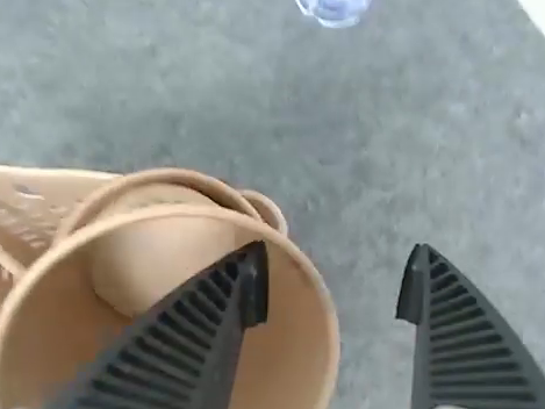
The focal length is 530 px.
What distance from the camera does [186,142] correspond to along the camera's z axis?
38.2 centimetres

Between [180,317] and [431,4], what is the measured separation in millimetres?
420

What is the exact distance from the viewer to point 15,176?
0.21 meters

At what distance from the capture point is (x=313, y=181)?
381mm

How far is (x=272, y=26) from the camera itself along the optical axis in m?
0.42

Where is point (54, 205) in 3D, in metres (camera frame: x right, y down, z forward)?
(-0.098, 0.000, 0.241)

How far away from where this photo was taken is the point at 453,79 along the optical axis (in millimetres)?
421

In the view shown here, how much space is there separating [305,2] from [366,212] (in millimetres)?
179

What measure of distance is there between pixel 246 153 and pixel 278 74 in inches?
2.84

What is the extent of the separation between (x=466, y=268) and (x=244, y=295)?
0.29 m

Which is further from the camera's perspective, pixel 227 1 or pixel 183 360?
pixel 227 1

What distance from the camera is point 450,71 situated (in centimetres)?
42.3

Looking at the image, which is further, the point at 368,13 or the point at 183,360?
the point at 368,13

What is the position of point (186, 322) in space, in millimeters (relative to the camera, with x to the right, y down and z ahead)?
(-16, 22, 102)

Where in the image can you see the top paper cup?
[138, 294]

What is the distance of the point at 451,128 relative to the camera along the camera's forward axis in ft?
1.33

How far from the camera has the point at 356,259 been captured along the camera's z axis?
36.7cm

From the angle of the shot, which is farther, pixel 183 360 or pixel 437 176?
pixel 437 176
